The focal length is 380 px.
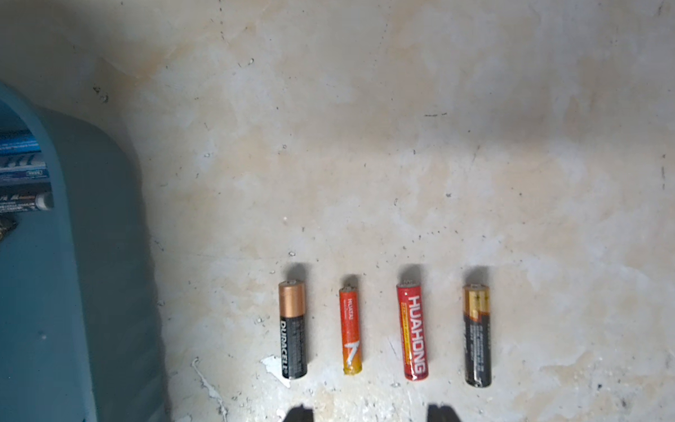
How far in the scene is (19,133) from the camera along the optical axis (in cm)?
21.2

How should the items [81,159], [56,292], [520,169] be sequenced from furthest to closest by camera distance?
[56,292], [520,169], [81,159]

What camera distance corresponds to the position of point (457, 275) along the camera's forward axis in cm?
20.6

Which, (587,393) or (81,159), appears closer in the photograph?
(81,159)

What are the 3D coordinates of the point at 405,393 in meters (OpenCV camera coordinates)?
(0.039, 0.096, 0.211)

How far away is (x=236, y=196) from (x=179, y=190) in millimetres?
33

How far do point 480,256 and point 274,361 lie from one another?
0.128 metres

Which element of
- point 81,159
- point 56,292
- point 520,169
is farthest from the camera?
point 56,292

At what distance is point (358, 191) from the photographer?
20.9cm

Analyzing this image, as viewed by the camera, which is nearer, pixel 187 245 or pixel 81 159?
pixel 81 159

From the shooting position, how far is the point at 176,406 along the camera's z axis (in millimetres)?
224

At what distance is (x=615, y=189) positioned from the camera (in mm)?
197

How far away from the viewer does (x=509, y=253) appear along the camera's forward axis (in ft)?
0.666

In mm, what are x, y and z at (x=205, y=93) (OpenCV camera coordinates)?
(-72, -61, 214)

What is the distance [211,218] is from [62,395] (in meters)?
0.133

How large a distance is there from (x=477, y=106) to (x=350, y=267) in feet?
0.351

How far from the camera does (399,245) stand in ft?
0.683

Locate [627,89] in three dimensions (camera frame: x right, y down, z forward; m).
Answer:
(0.153, -0.059, 0.195)

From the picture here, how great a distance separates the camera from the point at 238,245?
0.710 ft

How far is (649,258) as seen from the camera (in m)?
0.197

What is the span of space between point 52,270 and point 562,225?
0.288m

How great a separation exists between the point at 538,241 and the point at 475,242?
3.3 cm
